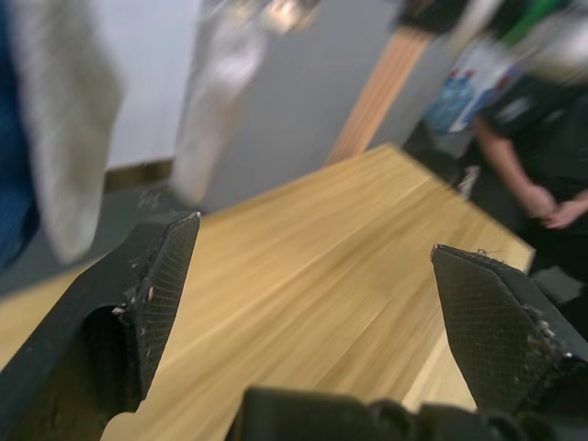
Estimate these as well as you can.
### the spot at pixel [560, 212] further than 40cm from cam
yes

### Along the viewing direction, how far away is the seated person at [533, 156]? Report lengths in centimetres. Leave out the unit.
91.3

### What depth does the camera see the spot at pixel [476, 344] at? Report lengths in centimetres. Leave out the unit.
8.1

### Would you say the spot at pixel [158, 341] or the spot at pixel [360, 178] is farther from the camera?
spot at pixel [360, 178]

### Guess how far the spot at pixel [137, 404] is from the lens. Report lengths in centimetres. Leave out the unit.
6.9

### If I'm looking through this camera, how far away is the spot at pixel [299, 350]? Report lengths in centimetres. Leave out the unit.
29.5

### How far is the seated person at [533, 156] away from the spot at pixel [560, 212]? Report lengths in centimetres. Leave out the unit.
16.1

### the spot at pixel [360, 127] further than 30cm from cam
yes

